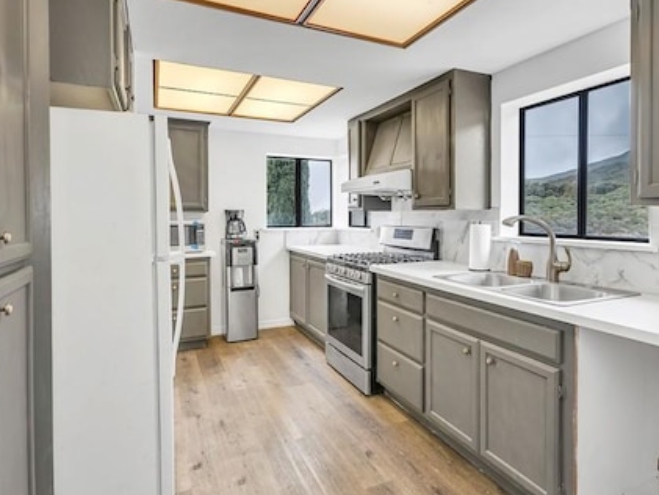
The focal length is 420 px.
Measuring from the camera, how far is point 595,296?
6.52 feet

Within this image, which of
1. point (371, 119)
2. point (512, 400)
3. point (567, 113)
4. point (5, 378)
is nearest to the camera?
point (5, 378)

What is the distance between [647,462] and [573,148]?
1.69 metres

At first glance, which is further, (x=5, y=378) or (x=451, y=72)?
(x=451, y=72)

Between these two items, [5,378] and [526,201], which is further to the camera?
[526,201]

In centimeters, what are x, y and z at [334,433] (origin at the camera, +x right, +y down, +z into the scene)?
(4, 113, 270)

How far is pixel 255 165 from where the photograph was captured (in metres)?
5.06

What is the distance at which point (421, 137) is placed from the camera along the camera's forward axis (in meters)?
3.18

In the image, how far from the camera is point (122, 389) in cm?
173

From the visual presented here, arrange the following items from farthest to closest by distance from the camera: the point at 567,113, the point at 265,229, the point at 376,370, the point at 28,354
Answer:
1. the point at 265,229
2. the point at 376,370
3. the point at 567,113
4. the point at 28,354

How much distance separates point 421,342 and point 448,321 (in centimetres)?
32

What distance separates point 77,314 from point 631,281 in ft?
8.15

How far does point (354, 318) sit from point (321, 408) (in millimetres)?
702

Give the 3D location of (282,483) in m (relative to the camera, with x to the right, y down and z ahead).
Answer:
(-0.22, 1.17, 2.23)

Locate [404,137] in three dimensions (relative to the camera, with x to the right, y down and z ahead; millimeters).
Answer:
(687, -1002, 3686)

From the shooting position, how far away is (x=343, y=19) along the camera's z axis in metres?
2.12

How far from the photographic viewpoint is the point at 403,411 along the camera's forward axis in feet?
9.65

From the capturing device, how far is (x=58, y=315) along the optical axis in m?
1.63

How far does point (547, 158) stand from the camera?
266cm

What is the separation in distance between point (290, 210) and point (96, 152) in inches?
149

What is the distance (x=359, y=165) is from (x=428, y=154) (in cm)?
117

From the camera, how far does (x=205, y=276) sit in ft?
14.7

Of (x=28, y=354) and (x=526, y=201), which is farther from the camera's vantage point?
(x=526, y=201)
